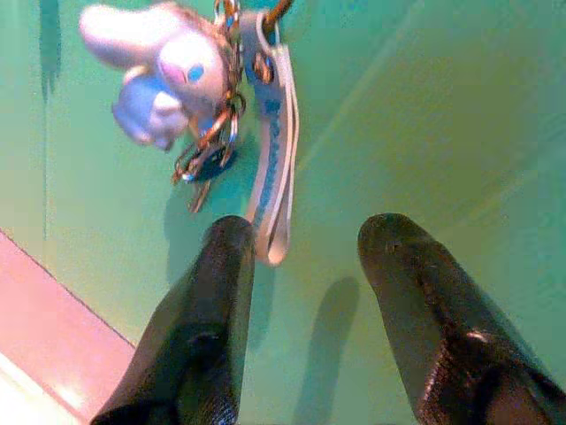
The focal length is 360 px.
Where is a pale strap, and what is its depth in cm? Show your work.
Position in the image: (270, 207)
Opposite edges: (268, 42), (275, 264)
Span in pixels = √((275 - 268)² + (264 - 42)²) = 222 px
Actual span ≈ 6.9 cm
Distance from the camera = focal length · actual span / span in pixels = 360 · 6.9 / 222 = 11.2 cm
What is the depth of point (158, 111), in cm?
9.9
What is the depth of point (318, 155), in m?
0.117
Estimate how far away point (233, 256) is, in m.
0.077
